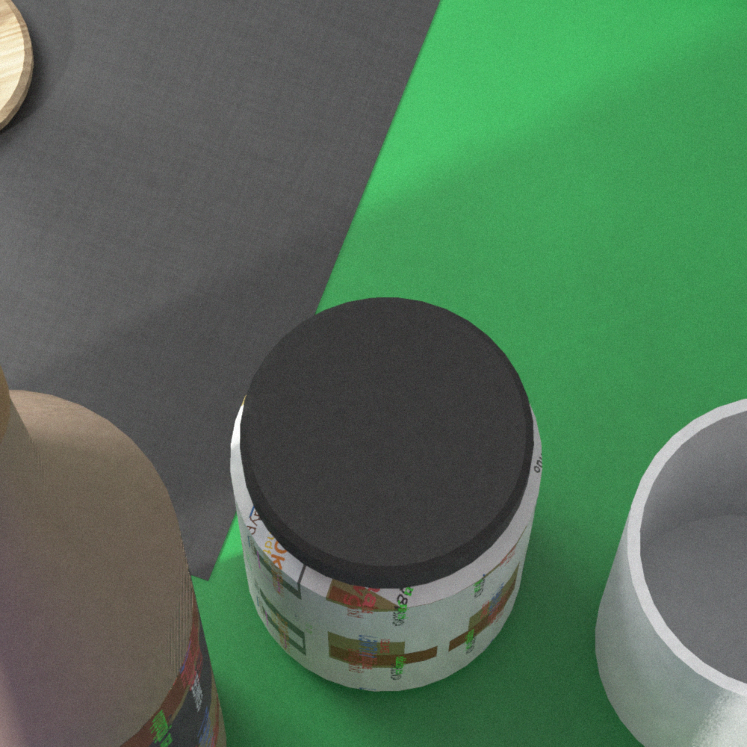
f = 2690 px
Prompt: What is the true 3D distance from the jar located at [385, 491] to the point at [707, 697], in centimeters?
Response: 9.4 cm.

Prompt: Please report the distance between the lens and the point at [667, 679]. Use centimeters.
Response: 65.8 cm.

Prompt: Which would the camera see as farther away: the point at [707, 697] or the point at [23, 65]?
Response: The point at [23, 65].

